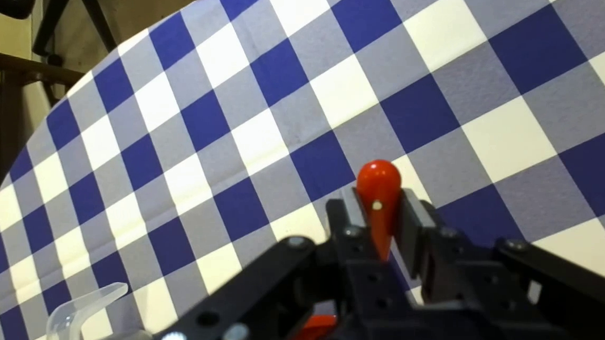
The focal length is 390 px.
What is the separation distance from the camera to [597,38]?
23.5 cm

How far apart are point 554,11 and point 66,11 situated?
1765 mm

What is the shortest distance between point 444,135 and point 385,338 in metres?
0.216

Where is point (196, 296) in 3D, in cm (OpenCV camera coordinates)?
(-9.4, 11.2, 34.3)

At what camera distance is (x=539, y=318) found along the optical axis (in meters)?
0.085

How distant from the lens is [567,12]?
0.242 m

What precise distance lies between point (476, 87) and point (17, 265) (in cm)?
50.3

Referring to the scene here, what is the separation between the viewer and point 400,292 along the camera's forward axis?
92mm

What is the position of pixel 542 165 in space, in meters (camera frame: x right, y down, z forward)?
(0.152, -0.003, 0.244)

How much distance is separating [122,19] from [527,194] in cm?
150.9

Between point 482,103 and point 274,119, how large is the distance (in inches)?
6.14

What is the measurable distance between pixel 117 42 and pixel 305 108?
4.453 feet

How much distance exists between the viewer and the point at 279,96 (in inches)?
12.52

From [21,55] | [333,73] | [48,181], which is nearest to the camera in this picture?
[333,73]

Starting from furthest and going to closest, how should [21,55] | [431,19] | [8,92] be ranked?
[21,55], [8,92], [431,19]

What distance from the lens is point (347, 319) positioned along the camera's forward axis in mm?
97

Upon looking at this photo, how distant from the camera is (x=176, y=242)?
354 millimetres

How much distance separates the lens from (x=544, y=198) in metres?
0.243

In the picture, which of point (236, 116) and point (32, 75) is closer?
point (236, 116)

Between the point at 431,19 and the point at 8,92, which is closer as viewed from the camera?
the point at 431,19

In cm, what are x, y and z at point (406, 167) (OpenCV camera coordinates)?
(7.4, -0.2, 27.6)

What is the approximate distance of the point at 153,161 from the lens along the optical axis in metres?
0.367
